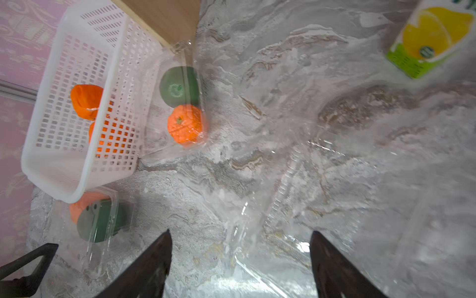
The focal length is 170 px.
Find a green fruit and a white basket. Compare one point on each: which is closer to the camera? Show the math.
Green fruit: at (179, 82), depth ≈ 25.9 cm
White basket: at (101, 45), depth ≈ 43.6 cm
Comparison: 25.9 < 43.6
Closer to the camera: green fruit
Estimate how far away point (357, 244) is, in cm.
19.1
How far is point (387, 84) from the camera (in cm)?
20.1
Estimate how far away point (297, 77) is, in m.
0.25
